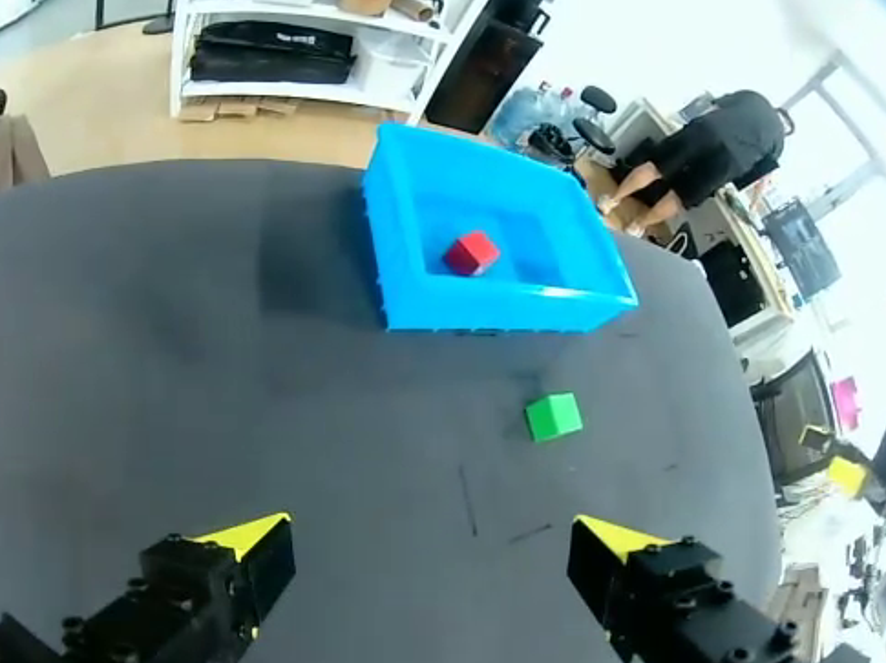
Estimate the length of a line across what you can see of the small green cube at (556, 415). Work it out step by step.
True size ≈ 4.0 cm
Edge pixels: (527, 422), (577, 410)
Size in the image = √((577 - 527)² + (422 - 410)²) = 51 px
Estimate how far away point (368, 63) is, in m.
1.177
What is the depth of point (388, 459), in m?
0.241
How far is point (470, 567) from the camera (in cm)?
23.5
